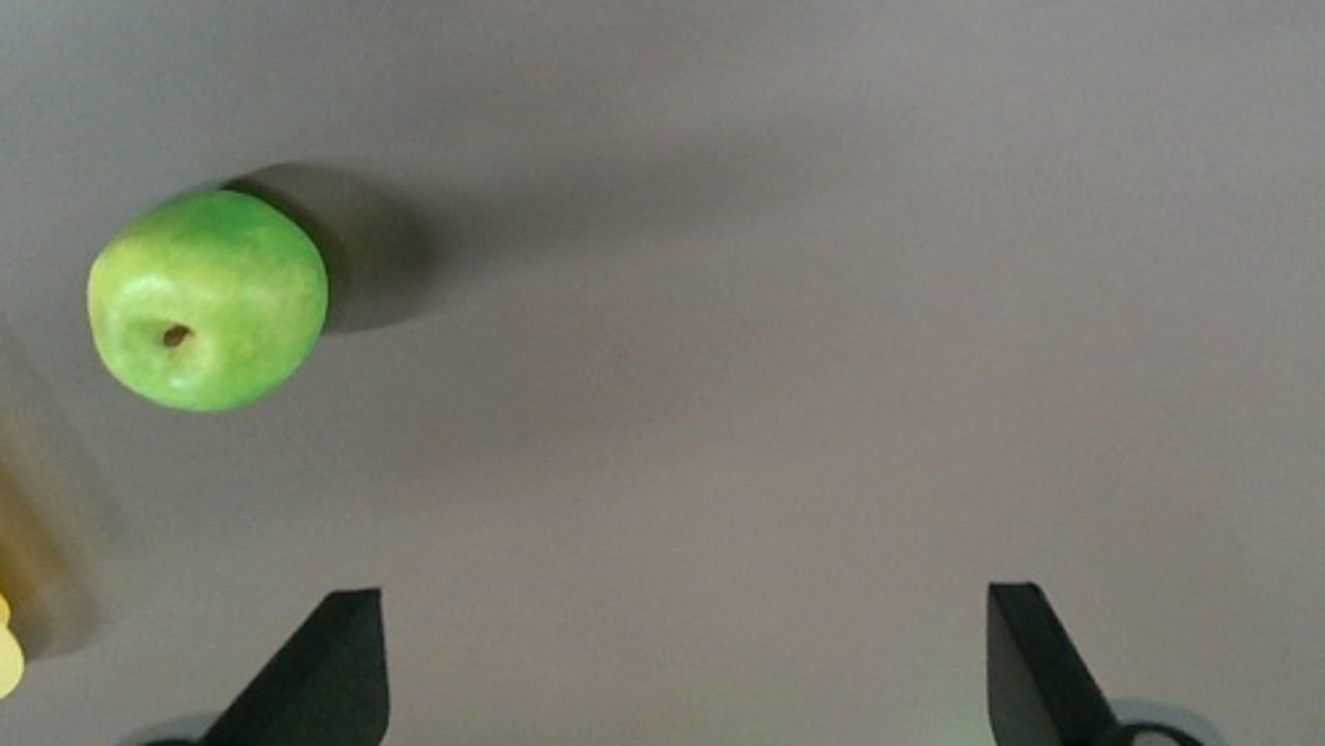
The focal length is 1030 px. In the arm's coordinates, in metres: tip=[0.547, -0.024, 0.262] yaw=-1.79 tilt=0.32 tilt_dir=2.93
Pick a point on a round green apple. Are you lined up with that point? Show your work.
Round green apple: pixel (210, 292)
Spot straight below the gripper: (716, 95)
Gap right in the image ≈ -0.181 m
Gap up in the image ≈ -0.048 m
Image right, in the arm's axes = (cos(yaw), sin(yaw)) = (cos(-1.79), sin(-1.79)) = (-0.217, -0.976)
Image up, in the arm's axes = (-sin(yaw), cos(yaw)) = (0.976, -0.217)
Move = gap right × image right + gap up × image up = -0.181 × (-0.217, -0.976) + (-0.048) × (0.976, -0.217) = (-0.008, 0.187) m
New position = tip + move = (0.547, -0.024) + (-0.008, 0.187) = (0.539, 0.163) m
Distance to move = √((-0.008)² + 0.187²) = 0.187 m
Lined up (within 0.02 m)? 0.187 ≥ 0.02, so no
